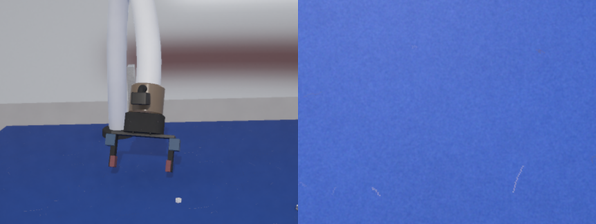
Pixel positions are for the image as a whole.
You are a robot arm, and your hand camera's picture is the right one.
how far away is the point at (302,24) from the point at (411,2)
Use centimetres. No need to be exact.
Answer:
5 cm.
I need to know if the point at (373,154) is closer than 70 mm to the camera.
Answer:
No.
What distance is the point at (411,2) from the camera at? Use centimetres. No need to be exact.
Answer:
18 cm.
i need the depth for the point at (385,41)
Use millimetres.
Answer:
170 mm.
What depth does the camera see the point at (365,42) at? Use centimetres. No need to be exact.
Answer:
17 cm.
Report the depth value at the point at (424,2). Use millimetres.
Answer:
176 mm.
